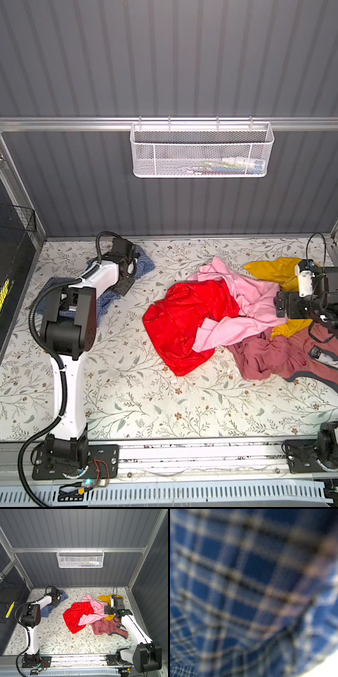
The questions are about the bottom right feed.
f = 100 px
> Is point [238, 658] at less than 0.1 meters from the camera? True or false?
True
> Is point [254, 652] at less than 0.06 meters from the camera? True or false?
False
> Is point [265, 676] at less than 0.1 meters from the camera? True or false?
True
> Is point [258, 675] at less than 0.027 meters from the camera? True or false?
False
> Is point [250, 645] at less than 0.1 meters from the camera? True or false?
True
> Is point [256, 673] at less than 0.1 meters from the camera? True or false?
True
